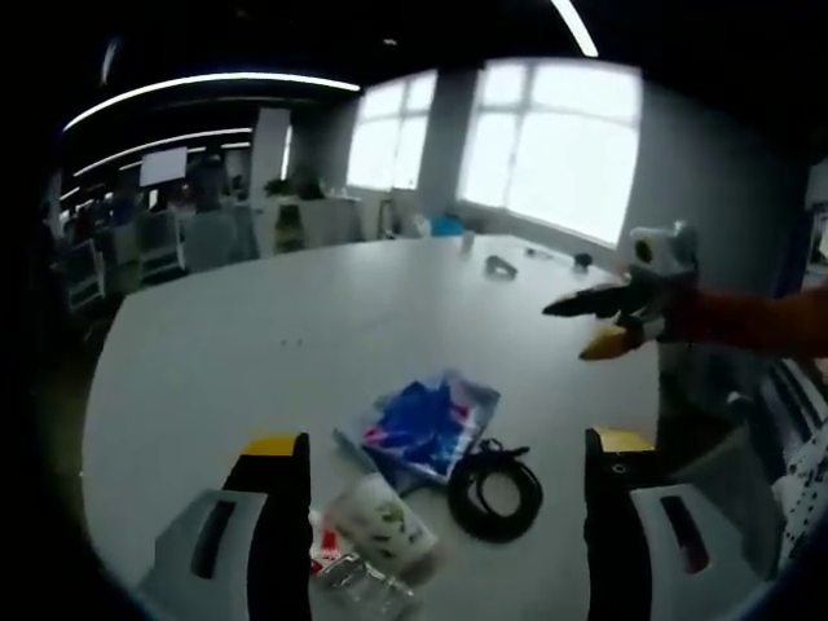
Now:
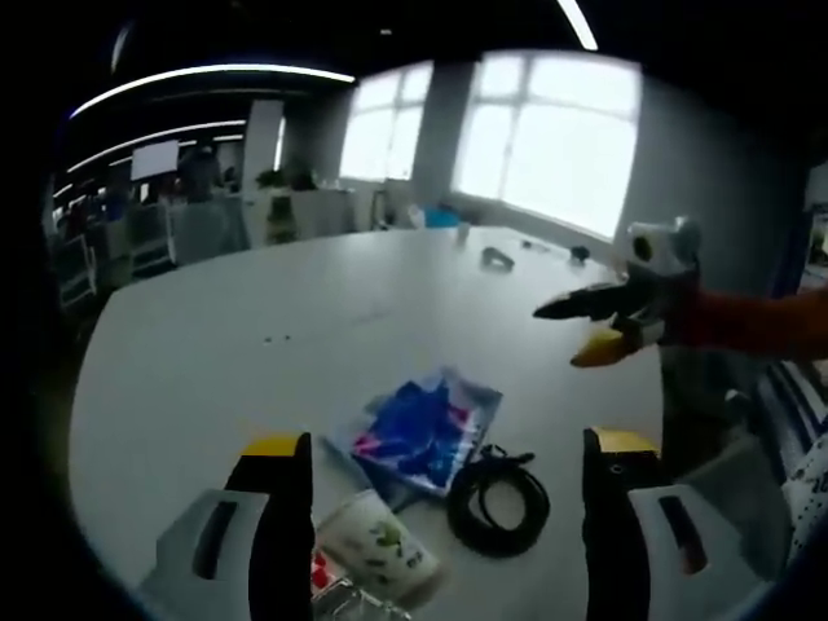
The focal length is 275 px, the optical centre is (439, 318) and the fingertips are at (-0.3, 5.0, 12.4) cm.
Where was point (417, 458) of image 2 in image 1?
[420, 449]
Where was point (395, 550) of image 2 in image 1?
[398, 526]
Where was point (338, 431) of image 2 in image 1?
[350, 424]
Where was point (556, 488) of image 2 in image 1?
[551, 480]
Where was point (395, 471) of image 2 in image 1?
[401, 459]
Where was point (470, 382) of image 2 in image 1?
[471, 382]
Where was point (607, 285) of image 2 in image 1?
[611, 285]
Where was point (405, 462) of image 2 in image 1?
[410, 452]
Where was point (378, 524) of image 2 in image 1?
[384, 503]
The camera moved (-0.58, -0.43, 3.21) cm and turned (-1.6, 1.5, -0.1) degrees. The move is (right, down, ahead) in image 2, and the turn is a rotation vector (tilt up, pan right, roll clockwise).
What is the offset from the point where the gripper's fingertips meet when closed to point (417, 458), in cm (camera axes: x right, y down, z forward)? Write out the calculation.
Same point in image 1: (420, 449)
Lens distortion: too large to triangulate
Estimated depth ≈ 24.0 cm
Right of the camera ≈ -2.2 cm
Down from the camera ≈ 13.5 cm
Offset = (right, down, depth) - fingertips = (-2.2, 13.5, 24.0) - (-0.3, 5.0, 12.4) = (-1.9, 8.5, 11.6) cm
Between the fingers? no
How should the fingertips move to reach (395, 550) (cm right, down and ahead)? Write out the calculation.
Same point in image 1: (398, 526)
Lens distortion: too large to triangulate
Estimated depth ≈ 13.9 cm
Right of the camera ≈ -3.1 cm
Down from the camera ≈ 16.2 cm
Offset = (right, down, depth) - fingertips = (-3.1, 16.2, 13.9) - (-0.3, 5.0, 12.4) = (-2.8, 11.2, 1.5) cm
Between the fingers? no
